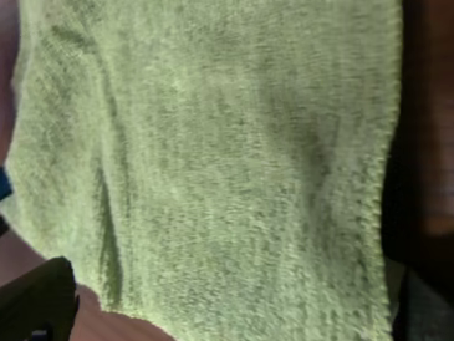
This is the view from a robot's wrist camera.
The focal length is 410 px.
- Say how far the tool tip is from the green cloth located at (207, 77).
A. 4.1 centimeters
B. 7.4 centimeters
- B. 7.4 centimeters
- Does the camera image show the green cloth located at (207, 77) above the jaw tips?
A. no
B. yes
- B. yes
